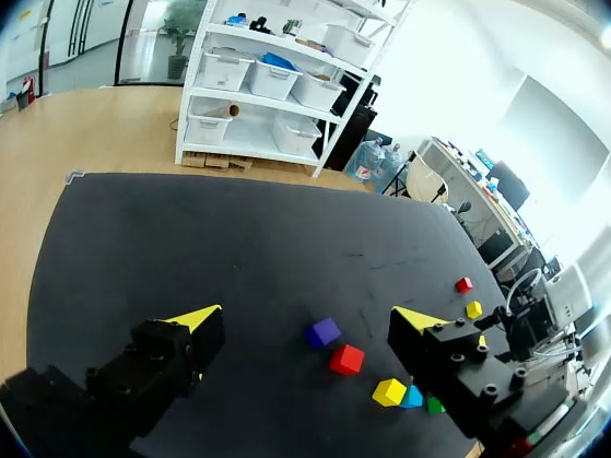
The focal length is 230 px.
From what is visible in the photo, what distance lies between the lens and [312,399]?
222mm

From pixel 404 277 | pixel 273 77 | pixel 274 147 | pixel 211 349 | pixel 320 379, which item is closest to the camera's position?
pixel 211 349

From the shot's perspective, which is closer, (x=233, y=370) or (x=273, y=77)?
(x=233, y=370)

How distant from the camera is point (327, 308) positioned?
319 millimetres

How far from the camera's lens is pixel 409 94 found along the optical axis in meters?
2.019

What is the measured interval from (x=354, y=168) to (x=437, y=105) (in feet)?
4.743

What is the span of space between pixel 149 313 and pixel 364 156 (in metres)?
2.106

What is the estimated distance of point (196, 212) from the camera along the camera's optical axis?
33.3 cm

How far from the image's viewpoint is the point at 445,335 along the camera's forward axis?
65mm

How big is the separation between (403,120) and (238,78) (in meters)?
1.953

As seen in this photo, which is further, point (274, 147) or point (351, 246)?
point (274, 147)

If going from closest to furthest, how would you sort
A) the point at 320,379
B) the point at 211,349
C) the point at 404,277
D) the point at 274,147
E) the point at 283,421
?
the point at 211,349 < the point at 283,421 < the point at 320,379 < the point at 404,277 < the point at 274,147

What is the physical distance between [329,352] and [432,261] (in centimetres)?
38.6

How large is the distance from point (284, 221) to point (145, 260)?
0.238 m

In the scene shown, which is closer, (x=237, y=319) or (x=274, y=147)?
(x=237, y=319)

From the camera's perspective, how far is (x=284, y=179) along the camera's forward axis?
5.699 feet

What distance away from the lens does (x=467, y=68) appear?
176.8cm

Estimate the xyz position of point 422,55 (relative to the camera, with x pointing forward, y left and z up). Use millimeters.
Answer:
(1673, -1236, 1828)

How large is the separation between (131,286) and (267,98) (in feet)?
4.462

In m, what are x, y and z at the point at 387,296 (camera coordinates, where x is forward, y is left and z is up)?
(0.381, -0.146, -0.121)

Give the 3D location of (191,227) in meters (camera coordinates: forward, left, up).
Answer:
(0.313, 0.169, 0.001)

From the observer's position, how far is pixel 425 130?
2404mm

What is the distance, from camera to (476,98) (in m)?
2.089
